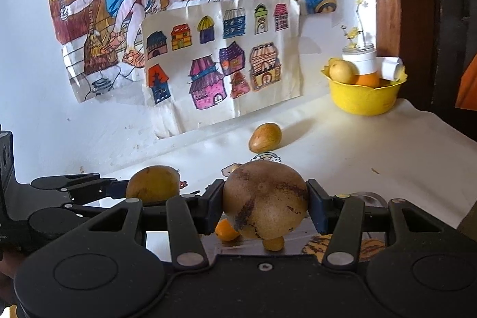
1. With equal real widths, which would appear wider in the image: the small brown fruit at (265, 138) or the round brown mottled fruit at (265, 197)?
the round brown mottled fruit
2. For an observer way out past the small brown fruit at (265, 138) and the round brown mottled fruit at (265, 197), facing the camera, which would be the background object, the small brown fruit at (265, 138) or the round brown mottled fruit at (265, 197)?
the round brown mottled fruit
